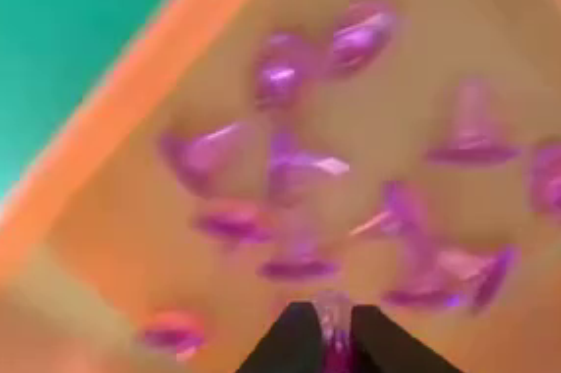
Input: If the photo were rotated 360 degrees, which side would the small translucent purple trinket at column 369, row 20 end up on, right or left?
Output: right
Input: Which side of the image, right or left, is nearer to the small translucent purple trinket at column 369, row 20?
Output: right
